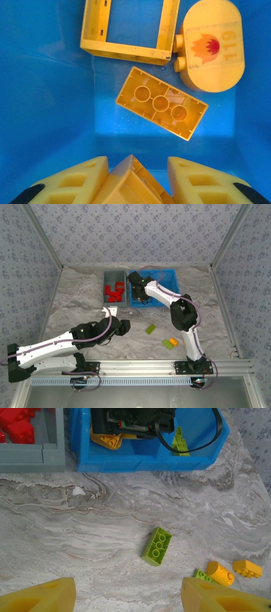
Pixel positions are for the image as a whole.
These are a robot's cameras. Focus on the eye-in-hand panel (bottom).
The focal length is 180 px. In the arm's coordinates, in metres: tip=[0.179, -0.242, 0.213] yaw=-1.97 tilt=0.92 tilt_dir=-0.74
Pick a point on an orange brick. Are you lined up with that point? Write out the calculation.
Orange brick: at (247, 568)
Going straight down, the gripper lands at: (72, 592)
Offset right in the picture ≈ 0.340 m
Offset up in the picture ≈ 0.049 m
Picture right, in the arm's axes = (cos(yaw), sin(yaw)) = (cos(-1.97), sin(-1.97)) = (-0.389, -0.921)
Picture up, in the arm's axes = (-sin(yaw), cos(yaw)) = (0.921, -0.389)
Move = offset right × picture right + offset up × picture up = 0.340 × (-0.389, -0.921) + 0.049 × (0.921, -0.389) = (-0.087, -0.332) m
Target = tip + move = (0.179, -0.242) + (-0.087, -0.332) = (0.092, -0.574) m
Length of the move = √((-0.087)² + (-0.332)²) = 0.343 m
Lined up (within 0.02 m)? 0.343 ≥ 0.02, so no
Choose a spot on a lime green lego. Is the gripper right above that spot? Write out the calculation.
Lime green lego: at (156, 546)
Going straight down, the gripper lands at: (72, 592)
Offset right in the picture ≈ 0.138 m
Offset up in the picture ≈ 0.080 m
Picture right, in the arm's axes = (cos(yaw), sin(yaw)) = (cos(-1.97), sin(-1.97)) = (-0.389, -0.921)
Picture up, in the arm's axes = (-sin(yaw), cos(yaw)) = (0.921, -0.389)
Move = offset right × picture right + offset up × picture up = 0.138 × (-0.389, -0.921) + 0.080 × (0.921, -0.389) = (0.020, -0.158) m
Target = tip + move = (0.179, -0.242) + (0.020, -0.158) = (0.199, -0.400) m
Length of the move = √(0.020² + (-0.158)²) = 0.159 m
Lined up (within 0.02 m)? 0.159 ≥ 0.02, so no
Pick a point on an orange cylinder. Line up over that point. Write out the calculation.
Orange cylinder: at (219, 573)
Going straight down, the gripper lands at: (72, 592)
Offset right in the picture ≈ 0.264 m
Offset up in the picture ≈ 0.035 m
Picture right, in the arm's axes = (cos(yaw), sin(yaw)) = (cos(-1.97), sin(-1.97)) = (-0.389, -0.921)
Picture up, in the arm's axes = (-sin(yaw), cos(yaw)) = (0.921, -0.389)
Move = offset right × picture right + offset up × picture up = 0.264 × (-0.389, -0.921) + 0.035 × (0.921, -0.389) = (-0.070, -0.257) m
Target = tip + move = (0.179, -0.242) + (-0.070, -0.257) = (0.109, -0.499) m
Length of the move = √((-0.070)² + (-0.257)²) = 0.266 m
Lined up to begin with (within 0.02 m)? 0.266 ≥ 0.02, so no
